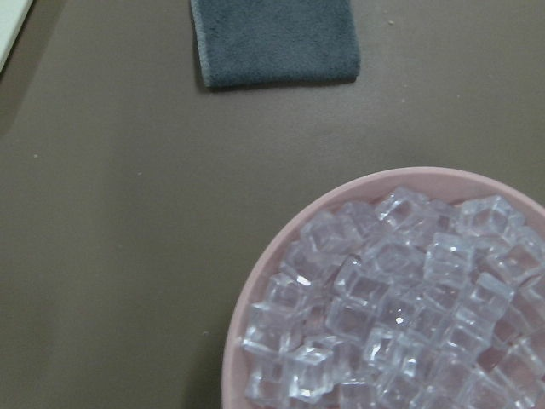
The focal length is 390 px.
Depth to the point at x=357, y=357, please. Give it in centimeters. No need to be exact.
22 centimeters.
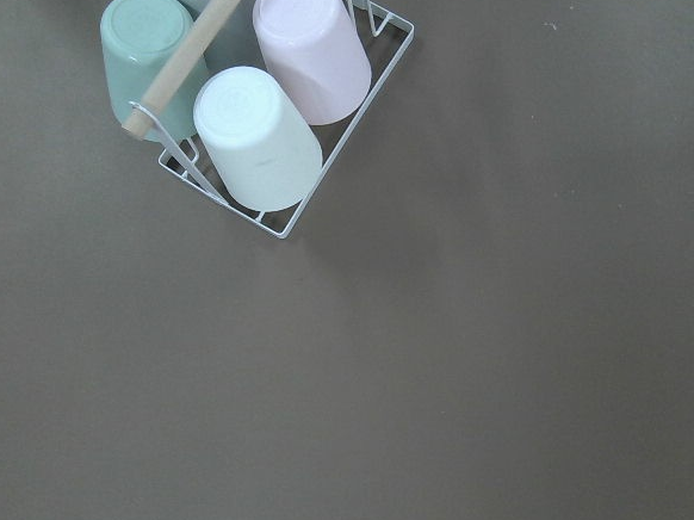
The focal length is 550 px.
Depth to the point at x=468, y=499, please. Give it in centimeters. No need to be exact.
44 centimeters.
